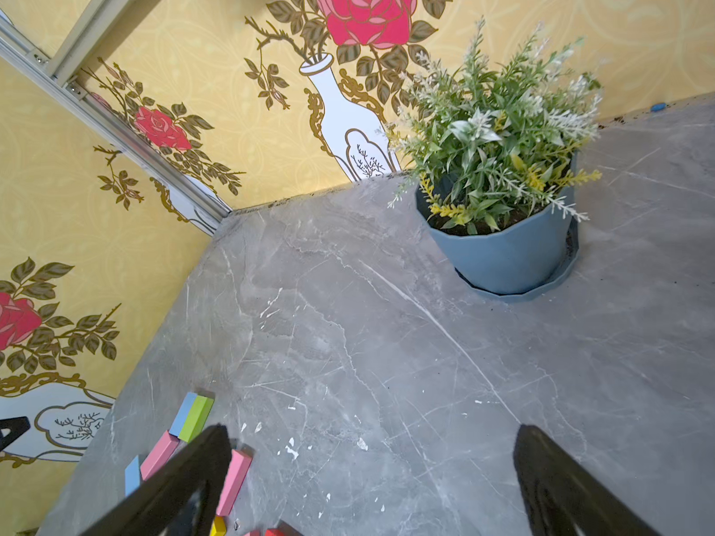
From where the camera stands, is point <707, 516> or point <74, 110> closer?
Answer:
point <707, 516>
how far away is point <551, 193> from the camera in this shot
I need it in centimetres.
Answer:
21.3 centimetres
Which one is less deep in the scene, point <554, 231> or point <210, 160>?
Answer:
point <554, 231>
the depth at point <455, 160> in centimetres?
Answer:
24.3 centimetres
